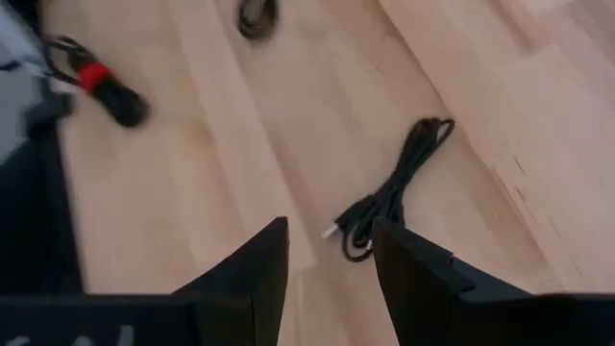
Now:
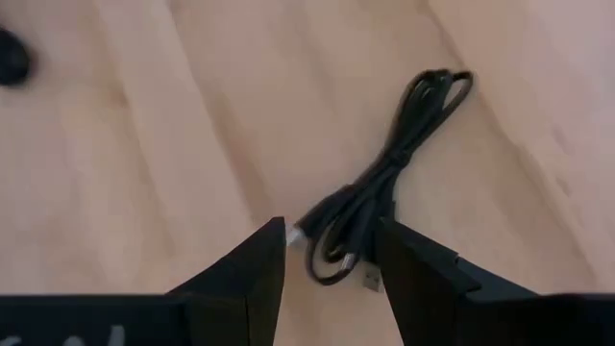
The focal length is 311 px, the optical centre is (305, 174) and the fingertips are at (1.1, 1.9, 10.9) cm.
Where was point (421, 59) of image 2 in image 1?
[419, 107]
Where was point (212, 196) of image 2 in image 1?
[272, 202]
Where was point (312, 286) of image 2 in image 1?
[347, 263]
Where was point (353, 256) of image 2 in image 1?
[372, 243]
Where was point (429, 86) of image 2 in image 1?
[423, 128]
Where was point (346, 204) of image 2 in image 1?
[368, 208]
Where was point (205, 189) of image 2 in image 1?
[266, 197]
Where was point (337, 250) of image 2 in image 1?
[362, 240]
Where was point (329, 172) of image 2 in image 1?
[353, 185]
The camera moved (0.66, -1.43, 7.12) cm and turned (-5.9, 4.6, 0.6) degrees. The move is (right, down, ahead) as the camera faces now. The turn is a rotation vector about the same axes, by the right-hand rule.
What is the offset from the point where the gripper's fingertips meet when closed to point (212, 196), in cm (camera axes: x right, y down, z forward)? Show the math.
Same point in image 1: (272, 202)
Lens distortion: small
Without the rotation = (272, 202) rotated by (5.9, -4.6, -0.6) degrees = (247, 171)
Disparity in x = 247 - 212 = 35 px
Pixels from centre = 247 - 305 = -58 px
Depth = (focal length × move right - pixels from centre × move ahead) / disparity = (311 × 0.66 - (-58) × 7.12) / 35 = (205.26 - (-412.96)) / 35 = 618.22 / 35 = 17.7 cm
Right of the camera = (x - centre x) × depth / focal length = (212 - 305) × 17.7 / 311 = -5.3 cm
Down from the camera = (y - centre y) × depth / focal length = (196 - 174) × 17.7 / 311 = 1.3 cm
Offset = (right, down, depth) - fingertips = (-5.3, 1.3, 17.7) - (1.1, 1.9, 10.9) = (-6.4, -0.6, 6.8) cm
Between the fingers? no
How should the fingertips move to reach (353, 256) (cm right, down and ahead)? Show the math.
Same point in image 1: (372, 243)
Lens distortion: small
Without the rotation = (372, 243) rotated by (5.9, -4.6, -0.6) degrees = (346, 209)
Disparity in y = 209 - 256 = -47 px
Pixels from centre = 209 - 174 = 35 px
Depth = (focal length × move down - pixels from centre × move ahead) / disparity = (311 × (-1.43) - 35 × 7.12) / (-47) = (-444.73 - 249.2) / (-47) = -693.93 / (-47) = 14.8 cm
Right of the camera = (x - centre x) × depth / focal length = (353 - 305) × 14.8 / 311 = 2.3 cm
Down from the camera = (y - centre y) × depth / focal length = (256 - 174) × 14.8 / 311 = 3.9 cm
Offset = (right, down, depth) - fingertips = (2.3, 3.9, 14.8) - (1.1, 1.9, 10.9) = (1.2, 2.0, 3.9) cm
Between the fingers? no
